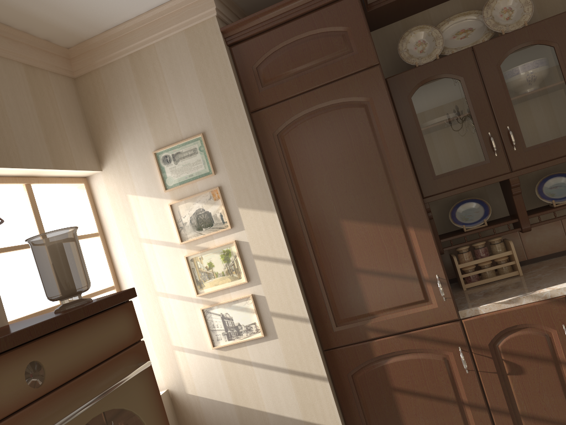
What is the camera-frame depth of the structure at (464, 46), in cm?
238.2
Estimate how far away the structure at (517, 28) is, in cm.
227.5
